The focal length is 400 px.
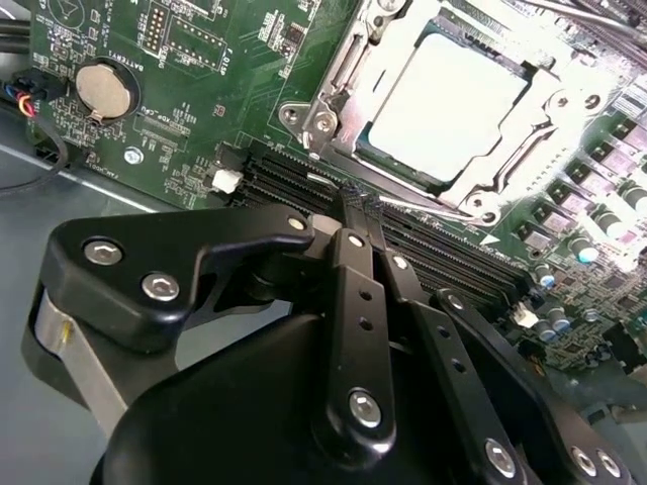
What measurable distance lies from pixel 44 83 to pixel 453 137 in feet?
0.490

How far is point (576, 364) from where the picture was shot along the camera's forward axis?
223mm

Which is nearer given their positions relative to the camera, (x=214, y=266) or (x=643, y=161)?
(x=214, y=266)

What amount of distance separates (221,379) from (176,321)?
13mm

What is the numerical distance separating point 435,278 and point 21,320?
0.161 metres

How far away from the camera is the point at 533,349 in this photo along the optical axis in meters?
0.216

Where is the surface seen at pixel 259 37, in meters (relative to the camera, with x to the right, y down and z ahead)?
(-0.022, -0.070, 0.138)

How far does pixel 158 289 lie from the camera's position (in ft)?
0.234

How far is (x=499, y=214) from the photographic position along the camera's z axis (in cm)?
17.1

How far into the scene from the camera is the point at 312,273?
0.112 m

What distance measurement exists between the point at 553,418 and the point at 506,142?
0.099m

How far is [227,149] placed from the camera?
0.481 feet

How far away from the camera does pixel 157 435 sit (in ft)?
0.172

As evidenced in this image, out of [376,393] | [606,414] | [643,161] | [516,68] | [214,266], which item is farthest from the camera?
[606,414]

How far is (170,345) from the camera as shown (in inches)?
2.88

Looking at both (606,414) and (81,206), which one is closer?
(81,206)

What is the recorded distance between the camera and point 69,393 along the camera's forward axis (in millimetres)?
78

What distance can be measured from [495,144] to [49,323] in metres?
0.146

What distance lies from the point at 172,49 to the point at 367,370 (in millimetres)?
132

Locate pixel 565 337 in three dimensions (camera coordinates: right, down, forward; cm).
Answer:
(13.0, 5.2, 21.2)

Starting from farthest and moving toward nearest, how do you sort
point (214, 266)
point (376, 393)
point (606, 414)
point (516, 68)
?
point (606, 414), point (516, 68), point (214, 266), point (376, 393)

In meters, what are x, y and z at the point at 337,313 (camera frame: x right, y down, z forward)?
(0.003, 0.015, 0.082)
